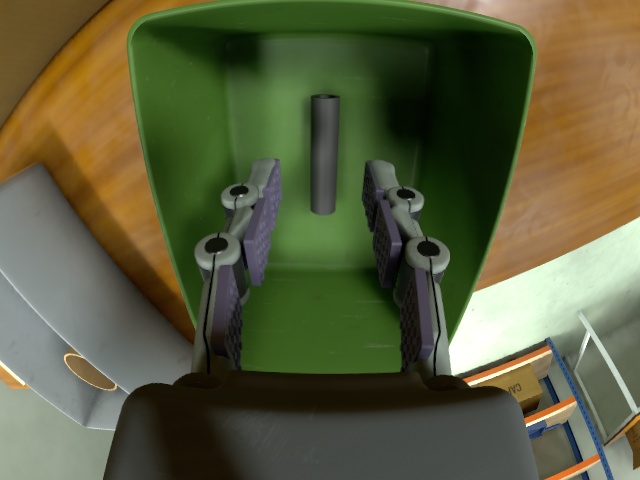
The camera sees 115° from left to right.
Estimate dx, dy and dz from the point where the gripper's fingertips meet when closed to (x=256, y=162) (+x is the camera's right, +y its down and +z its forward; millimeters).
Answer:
(-30, -17, 1)

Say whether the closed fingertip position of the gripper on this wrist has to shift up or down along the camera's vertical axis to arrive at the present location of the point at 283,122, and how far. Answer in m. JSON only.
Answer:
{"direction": "up", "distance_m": 0.060}

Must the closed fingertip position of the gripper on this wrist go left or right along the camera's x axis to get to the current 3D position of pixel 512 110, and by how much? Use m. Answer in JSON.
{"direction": "right", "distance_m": 0.076}

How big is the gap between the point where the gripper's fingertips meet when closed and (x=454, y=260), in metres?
0.085

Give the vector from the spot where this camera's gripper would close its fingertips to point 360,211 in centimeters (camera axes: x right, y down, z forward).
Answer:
(3.0, -0.4, 10.1)

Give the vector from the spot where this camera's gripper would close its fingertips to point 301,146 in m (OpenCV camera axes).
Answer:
(-0.014, -0.046, 0.073)

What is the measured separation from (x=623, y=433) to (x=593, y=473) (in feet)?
1.095

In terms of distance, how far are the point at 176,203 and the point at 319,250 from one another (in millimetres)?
143

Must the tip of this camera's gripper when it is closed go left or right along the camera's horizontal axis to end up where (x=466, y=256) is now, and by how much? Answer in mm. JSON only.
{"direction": "right", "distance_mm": 75}

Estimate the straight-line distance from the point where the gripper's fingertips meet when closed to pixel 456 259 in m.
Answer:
0.084

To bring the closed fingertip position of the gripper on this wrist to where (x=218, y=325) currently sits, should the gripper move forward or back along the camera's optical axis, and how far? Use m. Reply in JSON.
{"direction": "back", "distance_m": 0.064}

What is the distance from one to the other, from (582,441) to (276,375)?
2645 mm

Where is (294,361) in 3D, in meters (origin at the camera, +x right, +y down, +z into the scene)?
(-0.017, 0.079, 0.199)

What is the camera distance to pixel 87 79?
0.176m

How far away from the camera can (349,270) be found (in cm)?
26.9

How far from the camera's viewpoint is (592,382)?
163.6cm

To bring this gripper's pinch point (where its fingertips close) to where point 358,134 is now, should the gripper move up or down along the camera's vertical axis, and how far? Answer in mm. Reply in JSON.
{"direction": "up", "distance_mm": 53}

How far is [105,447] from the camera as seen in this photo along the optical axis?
0.959 metres

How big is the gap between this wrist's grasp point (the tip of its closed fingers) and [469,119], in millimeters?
86

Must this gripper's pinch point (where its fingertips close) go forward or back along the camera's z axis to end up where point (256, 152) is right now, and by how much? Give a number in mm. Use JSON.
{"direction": "forward", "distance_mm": 75}
